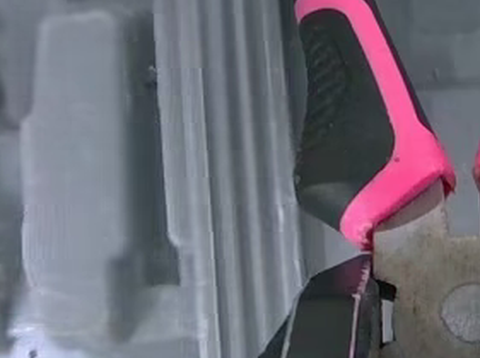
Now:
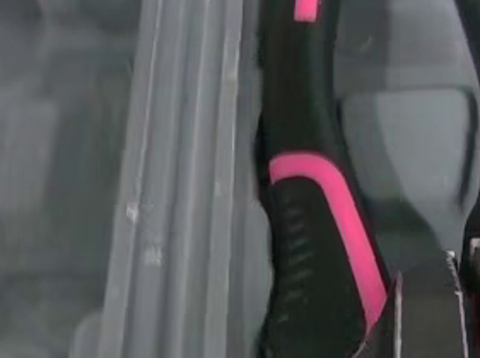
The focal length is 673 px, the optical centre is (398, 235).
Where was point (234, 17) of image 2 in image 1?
out of view
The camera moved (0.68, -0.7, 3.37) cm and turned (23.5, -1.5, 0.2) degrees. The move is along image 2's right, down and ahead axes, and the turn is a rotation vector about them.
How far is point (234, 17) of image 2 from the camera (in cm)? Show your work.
Same point in image 1: out of view, so can't triangulate
Depth by eye ≈ 12.8 cm
